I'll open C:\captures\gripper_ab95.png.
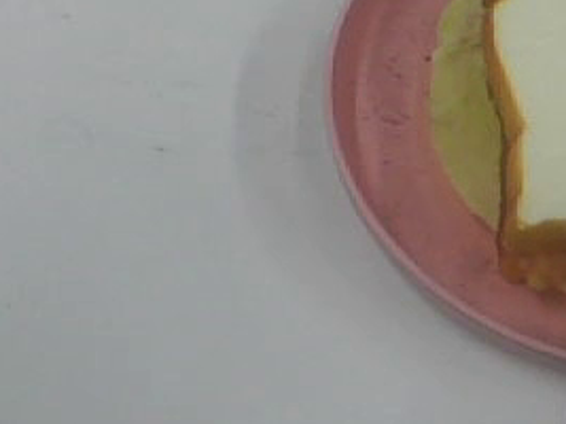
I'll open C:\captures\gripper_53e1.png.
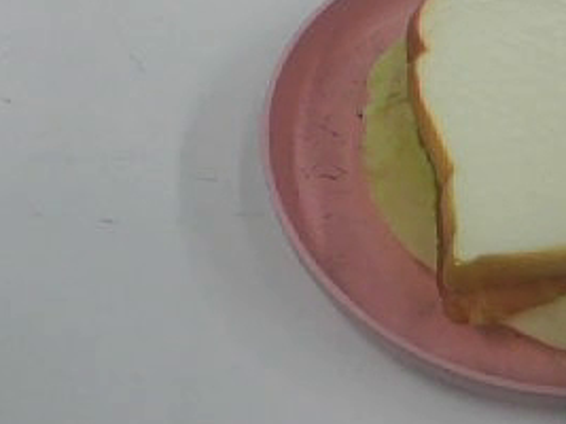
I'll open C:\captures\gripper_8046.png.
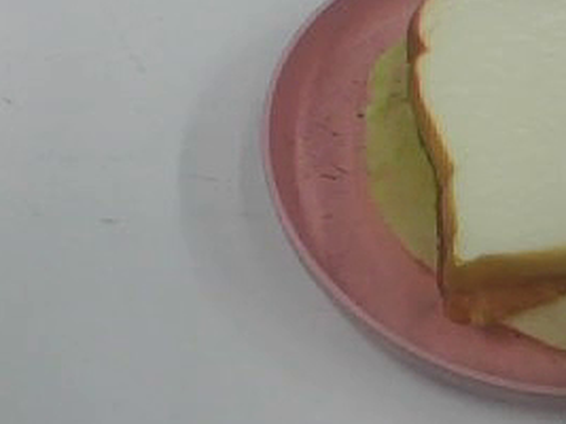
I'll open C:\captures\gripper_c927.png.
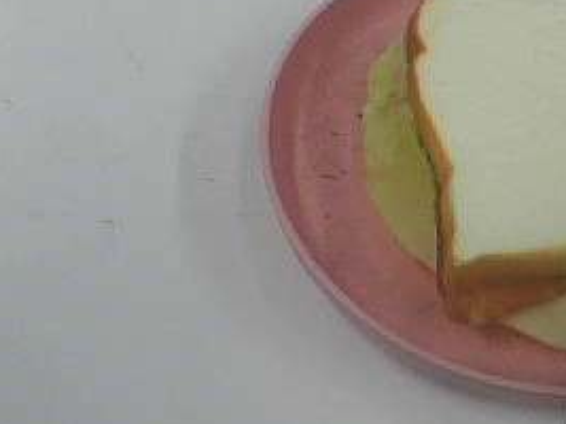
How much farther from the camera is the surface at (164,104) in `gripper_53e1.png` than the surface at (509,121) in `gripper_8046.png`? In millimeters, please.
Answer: 80 millimeters
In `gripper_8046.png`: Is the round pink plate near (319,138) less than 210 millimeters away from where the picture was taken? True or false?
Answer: False
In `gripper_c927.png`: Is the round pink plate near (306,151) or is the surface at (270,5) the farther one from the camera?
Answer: The surface at (270,5)
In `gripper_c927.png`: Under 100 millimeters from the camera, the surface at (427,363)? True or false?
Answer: False
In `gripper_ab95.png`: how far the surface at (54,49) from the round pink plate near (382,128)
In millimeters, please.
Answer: 141 millimeters
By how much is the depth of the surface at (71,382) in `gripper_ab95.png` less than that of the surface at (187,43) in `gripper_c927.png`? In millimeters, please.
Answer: 108 millimeters
